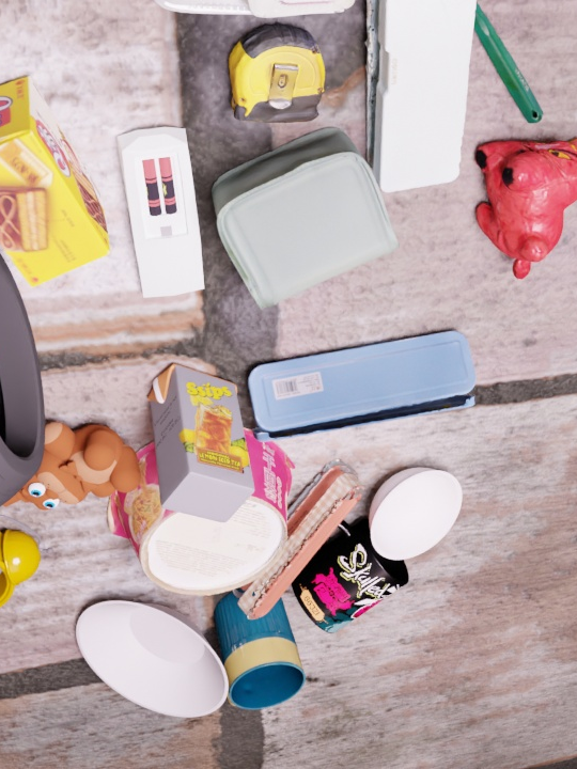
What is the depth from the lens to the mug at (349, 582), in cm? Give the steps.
Edges: (324, 630), (402, 561)
Real size across the view ≈ 11.1 cm
Size in the image = √((402 - 324)² + (630 - 561)²) = 104 px
Focal length ≈ 980 px
Depth = focal length · real size / size in the image = 980 · 11.1 / 104 = 104.6 cm
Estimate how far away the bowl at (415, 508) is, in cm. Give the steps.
Edges: (368, 513), (459, 513)
Real size across the view ≈ 9.5 cm
Size in the image = 459 - 368 = 91 px
Depth = focal length · real size / size in the image = 980 · 9.5 / 91 = 102.3 cm
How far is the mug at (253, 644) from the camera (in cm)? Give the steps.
Edges: (233, 593), (255, 709)
Real size across the view ≈ 12.9 cm
Size in the image = √((255 - 233)² + (709 - 593)²) = 118 px
Depth = focal length · real size / size in the image = 980 · 12.9 / 118 = 107.1 cm
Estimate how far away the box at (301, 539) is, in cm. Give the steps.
Edges: (352, 469), (239, 608)
Real size across the view ≈ 18.3 cm
Size in the image = √((352 - 239)² + (608 - 469)²) = 179 px
Depth = focal length · real size / size in the image = 980 · 18.3 / 179 = 100.2 cm
